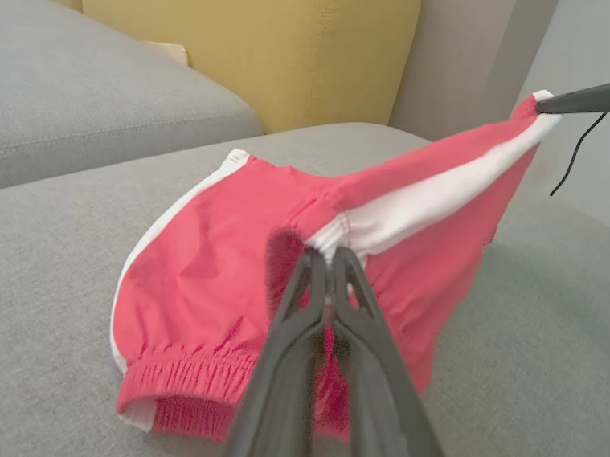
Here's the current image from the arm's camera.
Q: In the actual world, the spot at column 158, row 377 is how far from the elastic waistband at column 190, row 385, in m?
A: 0.014 meters
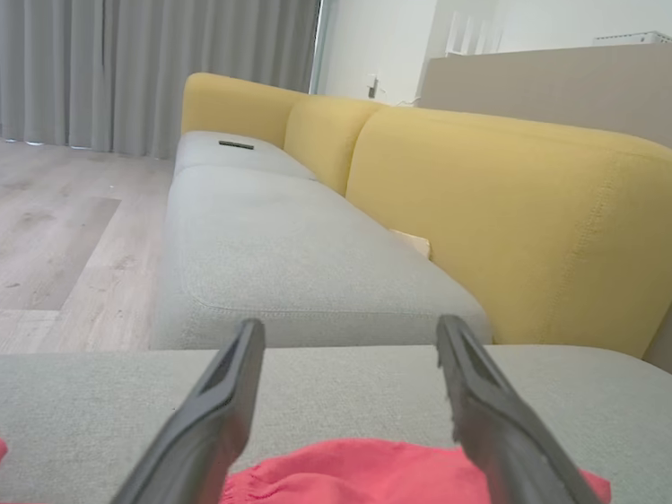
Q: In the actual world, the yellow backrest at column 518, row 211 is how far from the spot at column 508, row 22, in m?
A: 1.344 meters
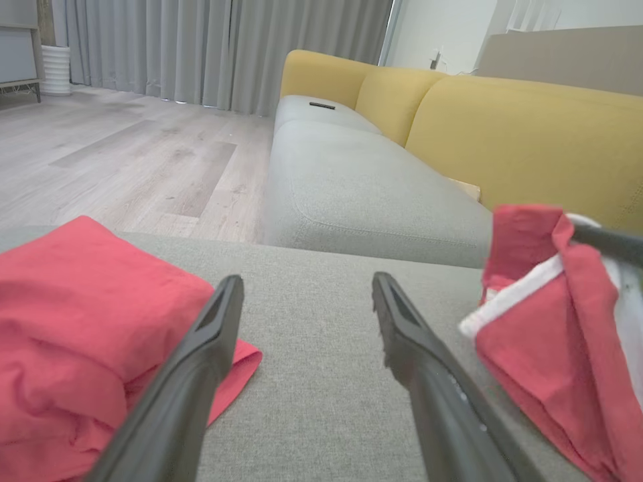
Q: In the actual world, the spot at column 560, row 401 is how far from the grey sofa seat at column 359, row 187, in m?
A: 0.575 meters
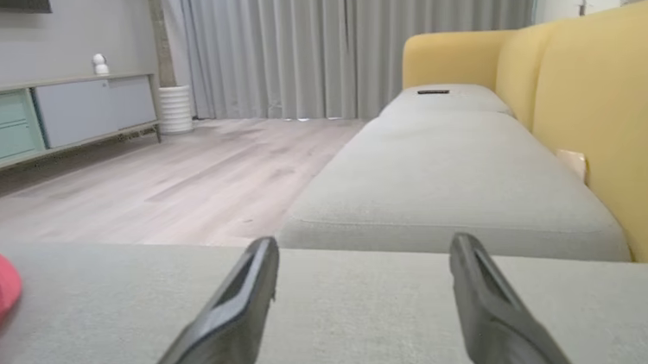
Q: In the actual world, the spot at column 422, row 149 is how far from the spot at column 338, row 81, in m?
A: 2.979 meters
